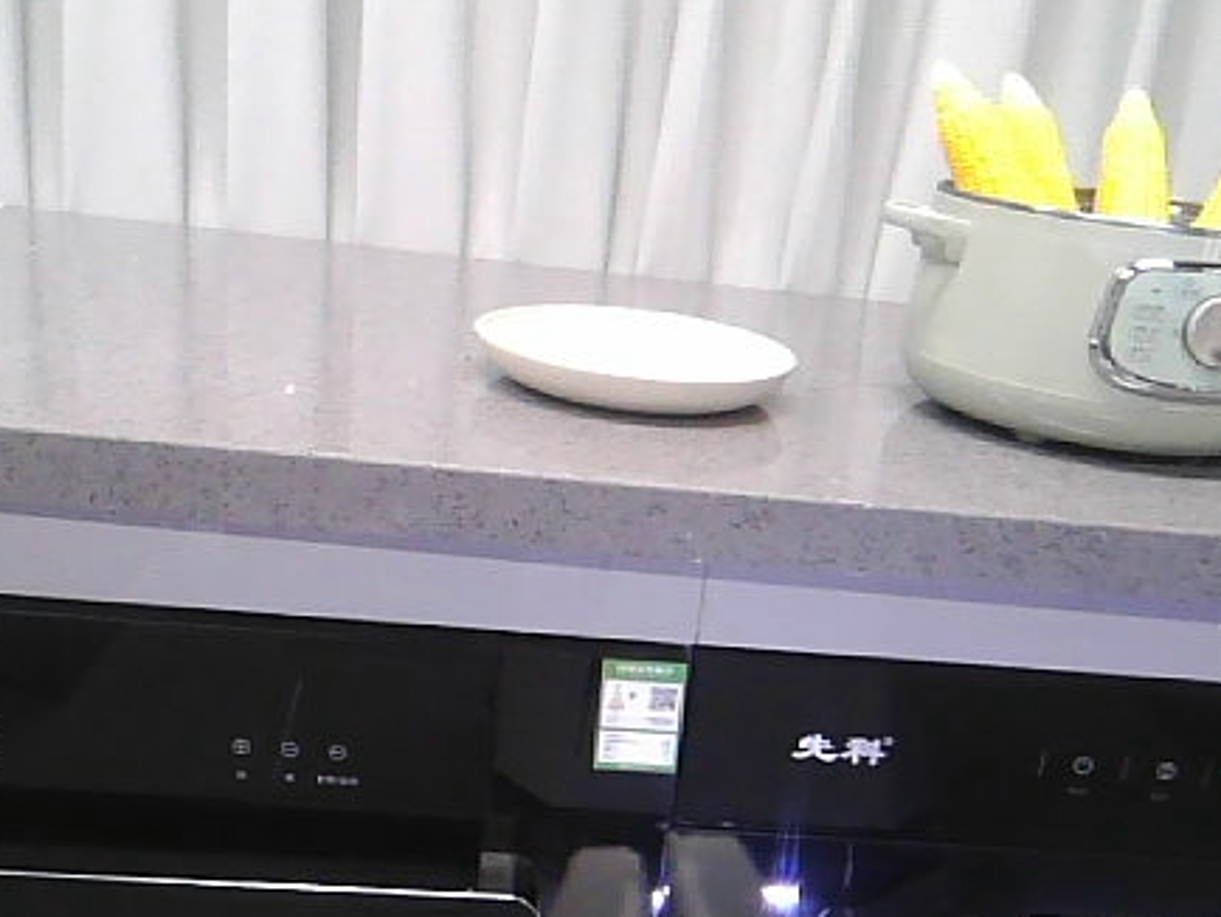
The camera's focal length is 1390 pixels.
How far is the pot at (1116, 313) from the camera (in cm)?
74.6
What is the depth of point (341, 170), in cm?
126.0
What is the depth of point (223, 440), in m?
0.659
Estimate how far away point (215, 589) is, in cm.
67.8
